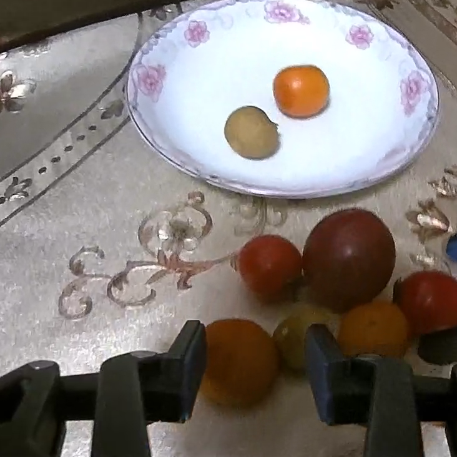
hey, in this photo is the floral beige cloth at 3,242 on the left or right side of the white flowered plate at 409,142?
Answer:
left
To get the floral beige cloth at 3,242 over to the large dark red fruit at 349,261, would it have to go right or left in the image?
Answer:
right
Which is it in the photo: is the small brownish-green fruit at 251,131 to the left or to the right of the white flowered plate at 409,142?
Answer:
left
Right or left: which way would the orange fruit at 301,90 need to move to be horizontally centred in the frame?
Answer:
left
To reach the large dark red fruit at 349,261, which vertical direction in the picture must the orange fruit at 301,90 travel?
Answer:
down
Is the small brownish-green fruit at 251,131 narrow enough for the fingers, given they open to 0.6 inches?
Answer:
no
